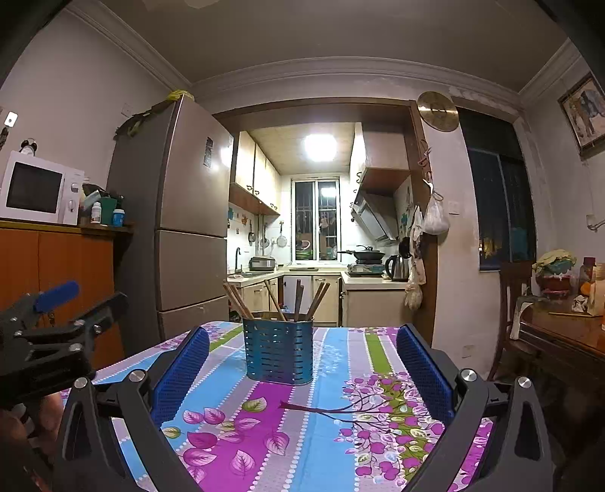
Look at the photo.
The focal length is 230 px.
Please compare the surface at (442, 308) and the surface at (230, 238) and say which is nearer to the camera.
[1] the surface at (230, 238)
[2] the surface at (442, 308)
[2]
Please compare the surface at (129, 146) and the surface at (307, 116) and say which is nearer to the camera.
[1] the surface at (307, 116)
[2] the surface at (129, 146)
[2]
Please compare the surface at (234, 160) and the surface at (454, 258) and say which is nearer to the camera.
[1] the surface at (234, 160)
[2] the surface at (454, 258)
[2]
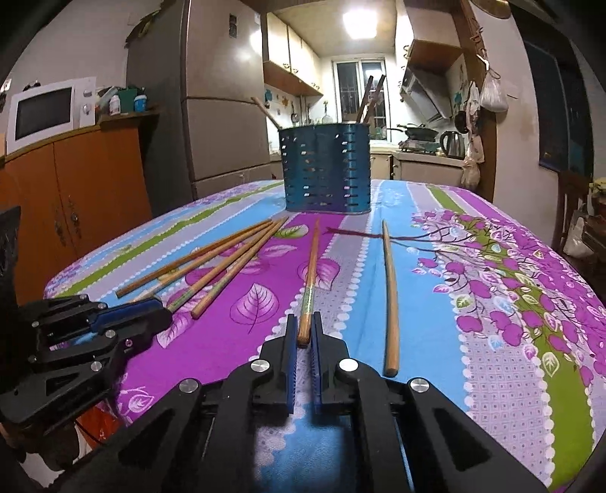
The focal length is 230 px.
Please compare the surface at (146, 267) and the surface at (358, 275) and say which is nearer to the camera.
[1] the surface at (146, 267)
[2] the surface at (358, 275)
[2]
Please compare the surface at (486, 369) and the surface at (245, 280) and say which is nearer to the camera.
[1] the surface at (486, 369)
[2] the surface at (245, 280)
[1]
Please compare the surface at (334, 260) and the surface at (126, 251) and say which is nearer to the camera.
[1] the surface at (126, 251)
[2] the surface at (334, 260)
[2]
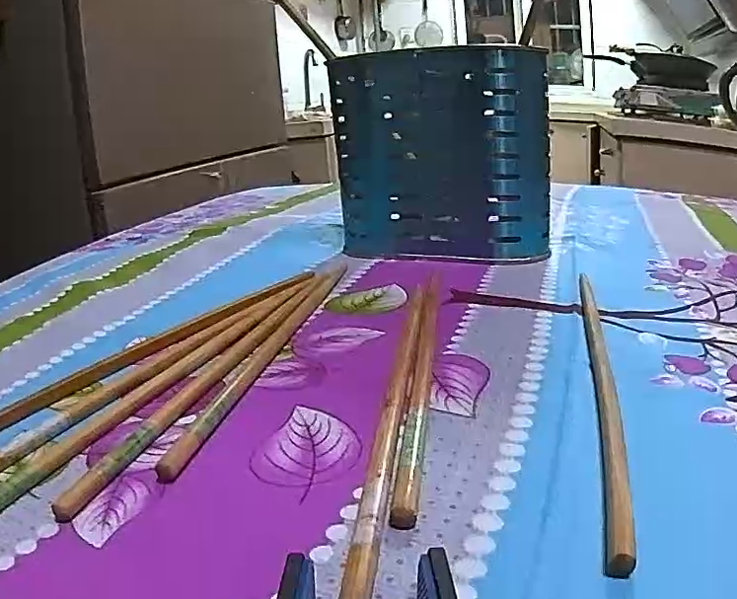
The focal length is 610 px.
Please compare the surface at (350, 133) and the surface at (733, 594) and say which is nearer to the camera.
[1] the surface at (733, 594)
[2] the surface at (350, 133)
[1]
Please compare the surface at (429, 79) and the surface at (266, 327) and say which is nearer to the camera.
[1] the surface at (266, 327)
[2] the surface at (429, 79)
[1]
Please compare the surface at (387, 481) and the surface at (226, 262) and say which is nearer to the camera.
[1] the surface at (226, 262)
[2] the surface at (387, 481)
[2]
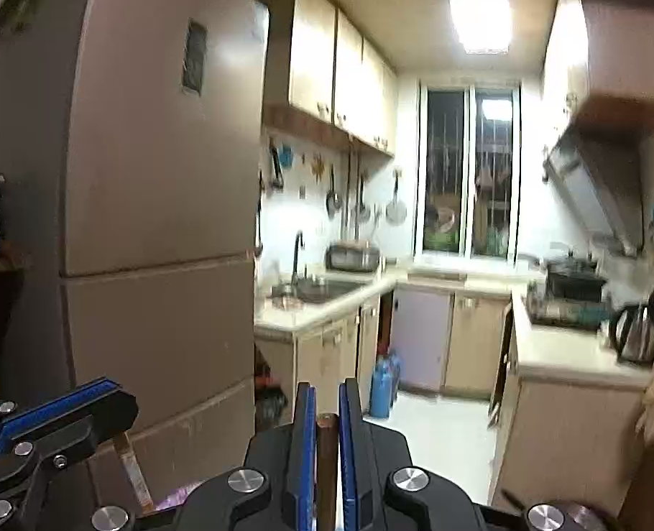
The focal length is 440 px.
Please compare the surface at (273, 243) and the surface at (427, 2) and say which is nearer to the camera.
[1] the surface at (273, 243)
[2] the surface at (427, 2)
[2]
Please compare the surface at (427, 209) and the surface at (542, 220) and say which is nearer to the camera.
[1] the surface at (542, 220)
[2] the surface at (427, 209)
[1]
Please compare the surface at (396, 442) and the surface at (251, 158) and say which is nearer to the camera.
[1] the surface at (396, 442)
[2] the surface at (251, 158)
[1]
